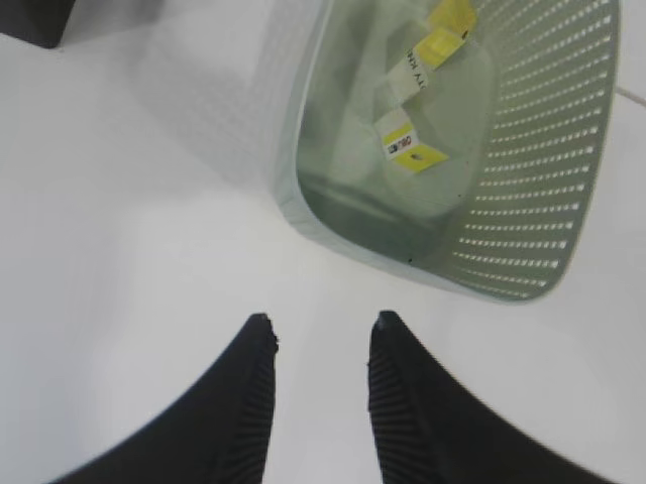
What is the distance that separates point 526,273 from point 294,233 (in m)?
0.128

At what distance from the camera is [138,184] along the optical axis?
0.884 feet

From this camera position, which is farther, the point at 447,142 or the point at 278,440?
the point at 447,142

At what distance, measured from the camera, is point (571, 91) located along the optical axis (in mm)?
276

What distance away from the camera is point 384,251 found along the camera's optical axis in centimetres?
30.3

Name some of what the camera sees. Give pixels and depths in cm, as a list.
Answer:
- basket [474,151]: 32.3 cm

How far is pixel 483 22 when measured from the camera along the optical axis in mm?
322

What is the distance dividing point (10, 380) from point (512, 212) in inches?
10.77

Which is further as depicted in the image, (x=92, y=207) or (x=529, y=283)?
(x=92, y=207)

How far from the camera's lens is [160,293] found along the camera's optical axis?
0.267 metres

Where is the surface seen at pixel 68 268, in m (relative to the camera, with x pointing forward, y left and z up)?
(0.255, 0.131, -0.023)

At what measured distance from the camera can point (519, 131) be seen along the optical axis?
300mm

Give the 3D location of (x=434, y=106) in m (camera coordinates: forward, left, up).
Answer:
(0.322, -0.071, 0.076)

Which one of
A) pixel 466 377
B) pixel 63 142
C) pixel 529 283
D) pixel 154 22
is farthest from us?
pixel 466 377

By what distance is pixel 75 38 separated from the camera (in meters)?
0.268

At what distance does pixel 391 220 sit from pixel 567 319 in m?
0.150

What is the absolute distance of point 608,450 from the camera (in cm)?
34.4

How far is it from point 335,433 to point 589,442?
18.4cm
